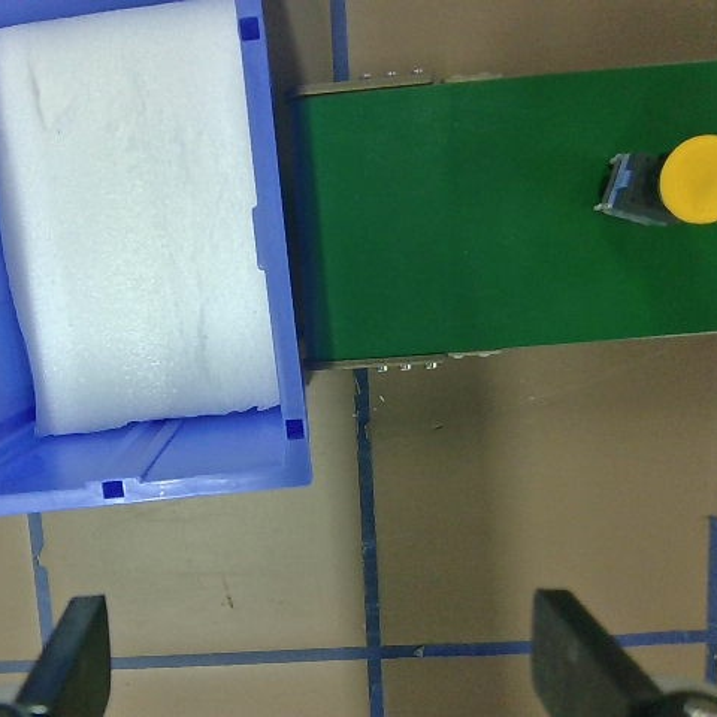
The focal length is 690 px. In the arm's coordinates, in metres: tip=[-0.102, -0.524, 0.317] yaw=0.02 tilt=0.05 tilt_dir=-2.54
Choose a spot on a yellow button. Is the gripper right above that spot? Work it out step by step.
Yellow button: pixel (696, 181)
Where the gripper would land: (302, 428)
Offset right in the image ≈ 0.186 m
Offset up in the image ≈ 0.118 m
Image right, in the arm's axes = (cos(yaw), sin(yaw)) = (cos(0.02), sin(0.02)) = (1.000, 0.020)
Image up, in the arm's axes = (-sin(yaw), cos(yaw)) = (-0.020, 1.000)
Move = offset right × image right + offset up × image up = 0.186 × (1.000, 0.020) + 0.118 × (-0.020, 1.000) = (0.184, 0.122) m
Goal = tip + move = (-0.102, -0.524) + (0.184, 0.122) = (0.082, -0.402) m
Length of the move = √(0.184² + 0.122²) = 0.221 m
Lined up (within 0.02 m)? 0.221 ≥ 0.02, so no
